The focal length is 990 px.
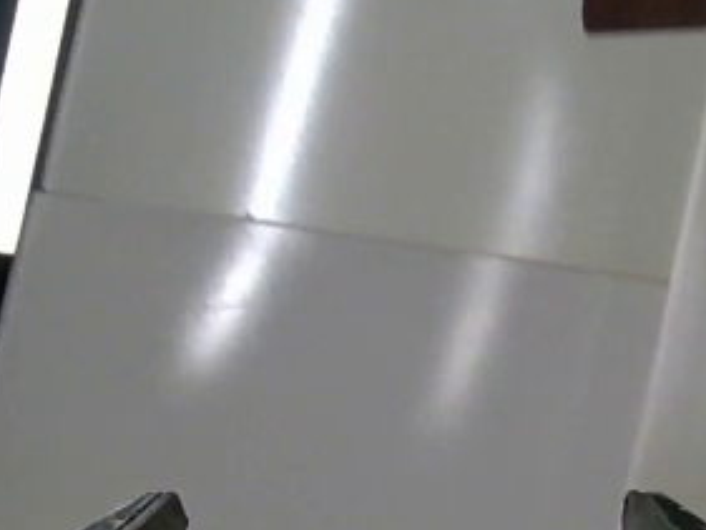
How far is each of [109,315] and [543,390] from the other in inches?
16.67

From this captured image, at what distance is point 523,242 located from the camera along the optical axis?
71.3 cm

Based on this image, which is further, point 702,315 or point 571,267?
point 571,267

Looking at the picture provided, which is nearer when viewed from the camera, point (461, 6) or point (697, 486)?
point (697, 486)

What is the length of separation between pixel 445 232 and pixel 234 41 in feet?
0.927

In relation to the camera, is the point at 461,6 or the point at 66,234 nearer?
the point at 461,6

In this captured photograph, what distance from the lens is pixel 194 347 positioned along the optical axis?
2.786ft

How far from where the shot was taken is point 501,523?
67.2 cm

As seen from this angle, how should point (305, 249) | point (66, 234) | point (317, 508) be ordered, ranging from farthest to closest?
1. point (66, 234)
2. point (305, 249)
3. point (317, 508)

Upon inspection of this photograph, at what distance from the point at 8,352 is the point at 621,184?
1.986 feet

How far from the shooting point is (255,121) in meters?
0.868

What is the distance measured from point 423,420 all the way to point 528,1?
32.1 cm

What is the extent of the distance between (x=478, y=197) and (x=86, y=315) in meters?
0.396

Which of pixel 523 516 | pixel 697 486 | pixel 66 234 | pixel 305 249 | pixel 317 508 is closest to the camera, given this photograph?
pixel 697 486

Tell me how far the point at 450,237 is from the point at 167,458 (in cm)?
31.2

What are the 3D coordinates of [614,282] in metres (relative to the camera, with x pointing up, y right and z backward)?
(-0.012, 0.180, -0.671)

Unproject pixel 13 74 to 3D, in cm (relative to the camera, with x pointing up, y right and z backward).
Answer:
(30.5, -55.0, -171.3)

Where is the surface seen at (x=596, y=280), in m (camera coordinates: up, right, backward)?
(-0.011, 0.170, -0.677)

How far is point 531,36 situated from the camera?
0.748m

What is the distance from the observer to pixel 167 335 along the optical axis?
0.869m

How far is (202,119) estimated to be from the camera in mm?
900

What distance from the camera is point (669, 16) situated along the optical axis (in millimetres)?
157

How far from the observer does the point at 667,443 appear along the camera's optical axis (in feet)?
1.992
